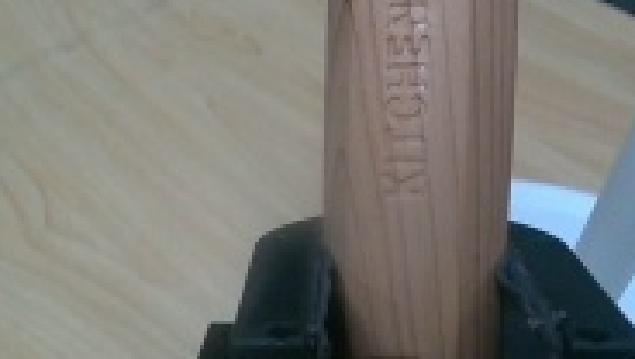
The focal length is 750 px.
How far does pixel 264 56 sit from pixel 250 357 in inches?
14.75

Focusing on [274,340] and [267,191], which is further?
[267,191]

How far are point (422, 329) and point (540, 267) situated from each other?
0.016 metres

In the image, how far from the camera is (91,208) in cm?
34.9

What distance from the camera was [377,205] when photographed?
0.298ft

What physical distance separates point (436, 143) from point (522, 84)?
1.151ft

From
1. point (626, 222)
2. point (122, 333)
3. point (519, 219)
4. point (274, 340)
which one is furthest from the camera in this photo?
point (519, 219)

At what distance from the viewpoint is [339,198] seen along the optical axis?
0.307 feet

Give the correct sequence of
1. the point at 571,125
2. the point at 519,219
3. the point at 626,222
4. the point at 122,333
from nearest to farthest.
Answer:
the point at 626,222 → the point at 122,333 → the point at 519,219 → the point at 571,125

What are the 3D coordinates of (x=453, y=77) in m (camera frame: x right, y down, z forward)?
(0.016, -0.012, 0.090)

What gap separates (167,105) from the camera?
0.405m

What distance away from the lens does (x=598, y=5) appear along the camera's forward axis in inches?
18.99

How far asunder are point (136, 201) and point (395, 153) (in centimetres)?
27.8

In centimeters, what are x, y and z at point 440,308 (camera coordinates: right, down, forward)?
(1.5, 1.6, 9.0)

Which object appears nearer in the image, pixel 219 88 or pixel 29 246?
pixel 29 246

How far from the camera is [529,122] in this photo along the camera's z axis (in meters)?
0.398

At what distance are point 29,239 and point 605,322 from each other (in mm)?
303

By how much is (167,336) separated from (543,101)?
24.0 centimetres

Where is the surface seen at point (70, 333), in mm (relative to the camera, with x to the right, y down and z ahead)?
(-99, 62, 297)

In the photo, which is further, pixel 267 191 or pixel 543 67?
pixel 543 67

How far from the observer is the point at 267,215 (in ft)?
1.138

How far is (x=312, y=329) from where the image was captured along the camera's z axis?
76 millimetres

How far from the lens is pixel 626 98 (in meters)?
0.413
